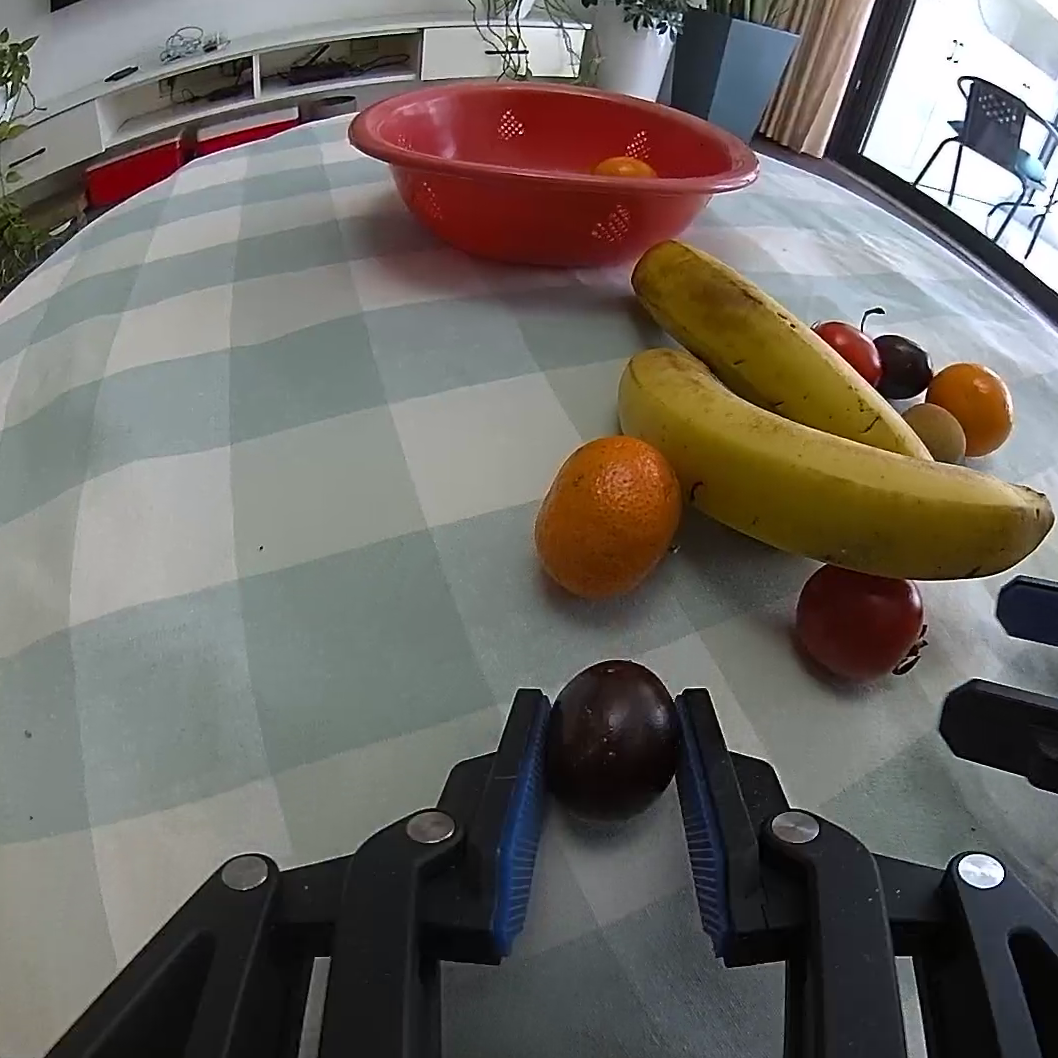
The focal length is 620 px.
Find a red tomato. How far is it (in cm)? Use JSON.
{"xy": [857, 620], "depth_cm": 15.5}
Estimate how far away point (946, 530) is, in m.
0.135
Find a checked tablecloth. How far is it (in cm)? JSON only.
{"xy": [230, 473], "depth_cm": 17.3}
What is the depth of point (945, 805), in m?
0.148
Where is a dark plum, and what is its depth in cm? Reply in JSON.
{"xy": [612, 738], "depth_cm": 10.5}
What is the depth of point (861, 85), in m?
2.099
